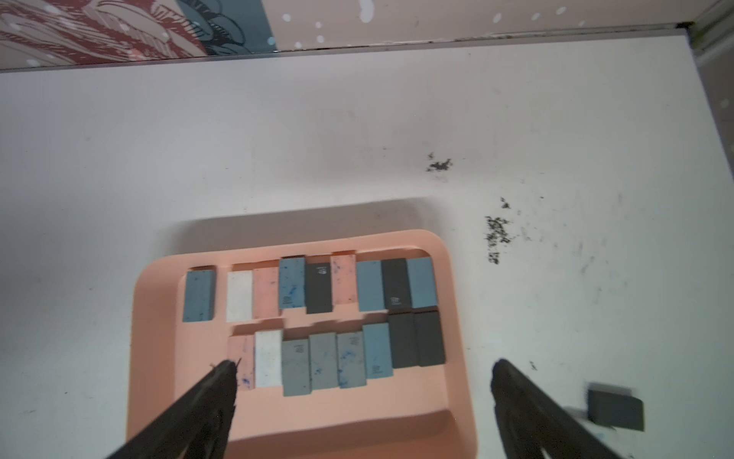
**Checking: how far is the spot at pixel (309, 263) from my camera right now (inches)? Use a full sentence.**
The z-distance from the camera to the spot at pixel (309, 263) is 10.2 inches.

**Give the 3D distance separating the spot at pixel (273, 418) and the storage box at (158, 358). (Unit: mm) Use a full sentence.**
In the real scene, the spot at pixel (273, 418) and the storage box at (158, 358) are separated by 112 millimetres, point to point.

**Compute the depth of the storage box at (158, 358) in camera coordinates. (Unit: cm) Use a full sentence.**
The z-distance from the camera to the storage box at (158, 358) is 22.4 centimetres.

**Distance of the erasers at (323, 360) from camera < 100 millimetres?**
No

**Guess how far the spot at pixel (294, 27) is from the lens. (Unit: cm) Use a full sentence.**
From the lens, the spot at pixel (294, 27) is about 30.5 centimetres away.

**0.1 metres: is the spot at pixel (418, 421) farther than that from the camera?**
Yes

